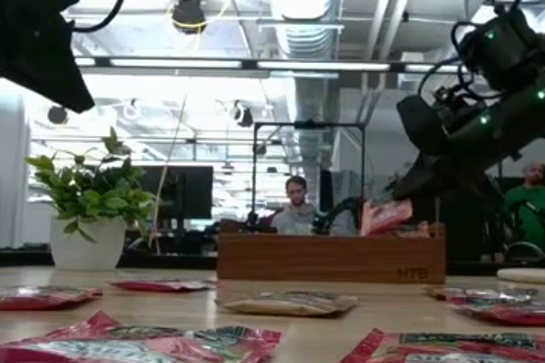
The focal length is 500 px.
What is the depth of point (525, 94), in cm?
49.6
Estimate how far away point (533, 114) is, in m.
0.491
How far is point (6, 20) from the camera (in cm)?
38.2
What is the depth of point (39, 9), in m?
0.368
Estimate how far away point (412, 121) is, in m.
0.489
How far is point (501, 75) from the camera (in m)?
0.514
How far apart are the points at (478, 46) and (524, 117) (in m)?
0.093
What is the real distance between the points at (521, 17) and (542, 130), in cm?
12.4
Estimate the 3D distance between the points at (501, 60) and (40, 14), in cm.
41.8
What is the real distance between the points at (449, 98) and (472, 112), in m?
0.030
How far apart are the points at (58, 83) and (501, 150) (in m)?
0.430
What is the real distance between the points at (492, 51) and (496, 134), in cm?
8.8
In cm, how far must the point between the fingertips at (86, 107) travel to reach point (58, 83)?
3.9
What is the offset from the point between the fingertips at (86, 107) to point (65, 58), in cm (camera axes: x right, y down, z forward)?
-0.6, -3.9, -3.0
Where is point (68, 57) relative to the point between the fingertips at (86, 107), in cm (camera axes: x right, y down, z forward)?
-0.3, -4.0, -3.0
